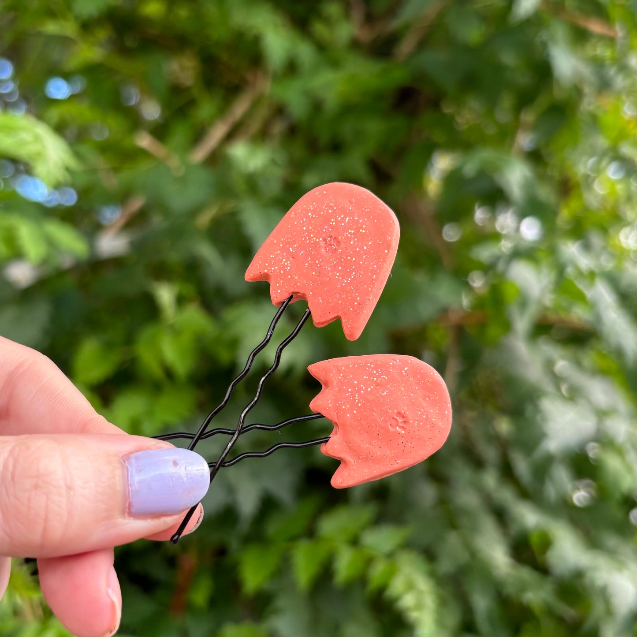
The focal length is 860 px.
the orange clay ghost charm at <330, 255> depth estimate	14 centimetres
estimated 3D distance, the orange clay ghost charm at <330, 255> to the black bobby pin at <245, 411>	3 centimetres
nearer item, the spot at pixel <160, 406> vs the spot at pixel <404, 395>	the spot at pixel <404, 395>
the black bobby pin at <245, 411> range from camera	14 centimetres
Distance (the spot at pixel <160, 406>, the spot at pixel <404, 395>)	9 centimetres
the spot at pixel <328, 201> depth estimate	15 centimetres
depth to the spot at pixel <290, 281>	15 centimetres
